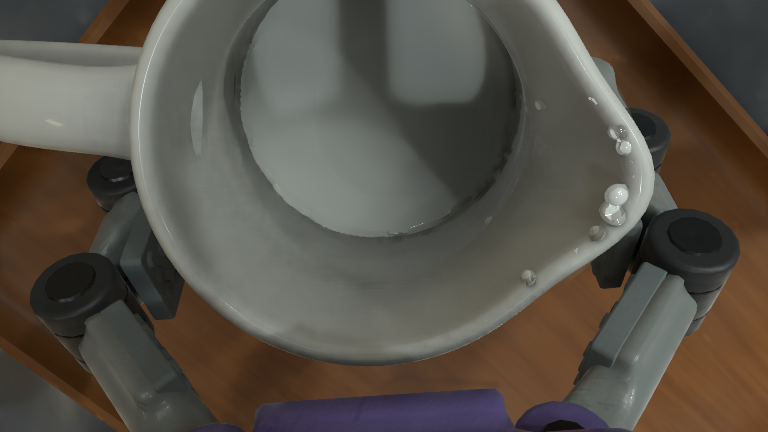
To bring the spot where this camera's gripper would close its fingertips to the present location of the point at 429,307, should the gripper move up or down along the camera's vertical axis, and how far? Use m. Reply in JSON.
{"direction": "down", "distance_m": 0.036}

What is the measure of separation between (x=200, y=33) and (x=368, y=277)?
0.164ft

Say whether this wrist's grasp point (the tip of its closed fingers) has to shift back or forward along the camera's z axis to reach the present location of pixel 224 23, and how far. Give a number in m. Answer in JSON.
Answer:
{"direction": "back", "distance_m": 0.043}

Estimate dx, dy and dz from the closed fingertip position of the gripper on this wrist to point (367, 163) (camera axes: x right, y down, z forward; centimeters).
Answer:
(-0.2, 0.8, 1.9)

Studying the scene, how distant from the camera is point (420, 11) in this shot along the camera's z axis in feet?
0.459

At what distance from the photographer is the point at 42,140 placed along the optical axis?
8.7cm

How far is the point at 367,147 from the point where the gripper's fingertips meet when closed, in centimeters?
1.9

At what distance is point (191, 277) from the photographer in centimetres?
8.3

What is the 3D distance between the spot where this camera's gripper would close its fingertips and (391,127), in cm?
1.7

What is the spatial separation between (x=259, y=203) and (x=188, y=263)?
0.047 meters

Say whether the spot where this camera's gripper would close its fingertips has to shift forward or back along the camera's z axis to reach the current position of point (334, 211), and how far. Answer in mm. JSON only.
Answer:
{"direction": "forward", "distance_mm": 21}

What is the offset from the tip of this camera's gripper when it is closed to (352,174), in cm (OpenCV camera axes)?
(-0.6, 1.1, 2.0)

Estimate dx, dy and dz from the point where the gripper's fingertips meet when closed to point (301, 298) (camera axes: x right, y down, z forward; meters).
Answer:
(-0.011, 0.035, -0.034)

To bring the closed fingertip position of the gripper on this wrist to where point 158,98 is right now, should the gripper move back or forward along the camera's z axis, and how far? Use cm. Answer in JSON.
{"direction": "back", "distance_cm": 5.1}

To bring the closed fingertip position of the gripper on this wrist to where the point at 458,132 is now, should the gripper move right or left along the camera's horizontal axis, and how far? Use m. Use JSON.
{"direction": "right", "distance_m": 0.020}

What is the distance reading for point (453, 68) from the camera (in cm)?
14.2

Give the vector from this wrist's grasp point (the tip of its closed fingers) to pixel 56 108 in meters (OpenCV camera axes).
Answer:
(-0.045, 0.006, -0.044)

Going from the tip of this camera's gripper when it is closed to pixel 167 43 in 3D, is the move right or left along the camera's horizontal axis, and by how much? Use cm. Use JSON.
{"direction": "left", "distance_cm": 2.5}

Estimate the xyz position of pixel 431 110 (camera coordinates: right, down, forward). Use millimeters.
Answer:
(12, -26, 144)

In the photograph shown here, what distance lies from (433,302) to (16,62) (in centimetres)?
7.1
